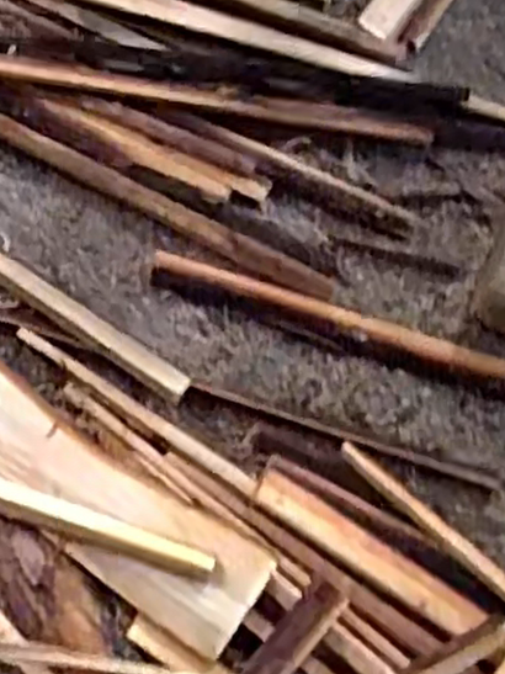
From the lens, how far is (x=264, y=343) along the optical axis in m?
0.84

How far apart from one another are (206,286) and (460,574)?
33.7 cm

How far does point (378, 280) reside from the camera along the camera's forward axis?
0.85 metres

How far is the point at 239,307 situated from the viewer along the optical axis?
2.760ft

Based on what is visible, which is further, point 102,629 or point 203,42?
point 203,42

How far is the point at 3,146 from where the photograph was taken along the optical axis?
33.45 inches

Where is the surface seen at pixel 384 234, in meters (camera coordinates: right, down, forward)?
(0.124, -0.096, 0.851)

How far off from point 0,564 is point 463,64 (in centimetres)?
65.6

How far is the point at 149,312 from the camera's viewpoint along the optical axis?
2.759 ft

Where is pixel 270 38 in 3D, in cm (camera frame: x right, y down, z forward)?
(1.7, -28.6, 85.9)

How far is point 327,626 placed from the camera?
73.1cm

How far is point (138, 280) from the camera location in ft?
2.75

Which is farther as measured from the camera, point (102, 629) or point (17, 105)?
point (17, 105)

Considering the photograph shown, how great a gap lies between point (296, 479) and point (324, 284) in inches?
7.32

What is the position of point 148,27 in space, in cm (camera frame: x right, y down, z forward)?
(-10.1, -29.9, 86.2)

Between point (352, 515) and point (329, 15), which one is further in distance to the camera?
point (329, 15)

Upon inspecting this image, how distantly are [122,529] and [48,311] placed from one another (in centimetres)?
20.6

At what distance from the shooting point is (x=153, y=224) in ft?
2.77

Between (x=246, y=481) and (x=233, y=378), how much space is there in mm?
100

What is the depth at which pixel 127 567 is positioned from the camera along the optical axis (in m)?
0.76

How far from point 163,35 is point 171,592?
0.52 meters
